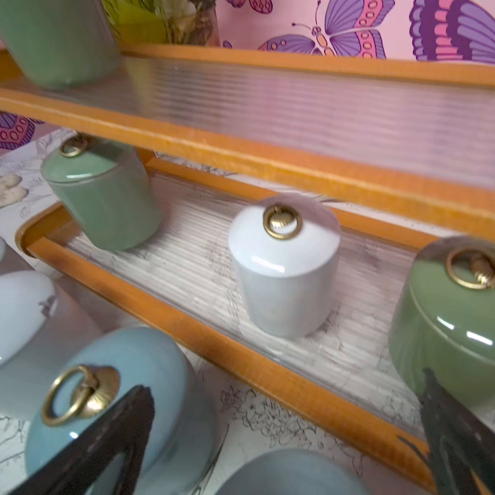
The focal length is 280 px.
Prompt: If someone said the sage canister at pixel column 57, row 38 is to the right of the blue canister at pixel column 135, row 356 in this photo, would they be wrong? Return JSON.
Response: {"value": "yes"}

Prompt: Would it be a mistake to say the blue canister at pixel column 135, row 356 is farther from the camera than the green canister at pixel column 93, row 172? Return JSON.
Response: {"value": "yes"}

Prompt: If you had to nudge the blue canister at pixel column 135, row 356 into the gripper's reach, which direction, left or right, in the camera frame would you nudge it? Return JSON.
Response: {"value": "right"}

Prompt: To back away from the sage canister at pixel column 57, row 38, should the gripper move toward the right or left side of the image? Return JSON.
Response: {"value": "right"}

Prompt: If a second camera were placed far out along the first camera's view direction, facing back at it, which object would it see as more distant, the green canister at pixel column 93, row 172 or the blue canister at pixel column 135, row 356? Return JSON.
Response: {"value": "the blue canister"}

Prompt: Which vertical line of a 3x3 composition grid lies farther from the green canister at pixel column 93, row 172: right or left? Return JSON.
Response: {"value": "right"}

